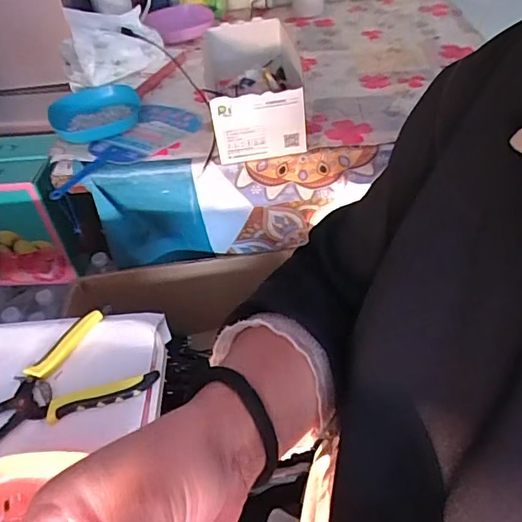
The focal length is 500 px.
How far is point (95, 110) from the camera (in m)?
0.77
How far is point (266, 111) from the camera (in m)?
0.71
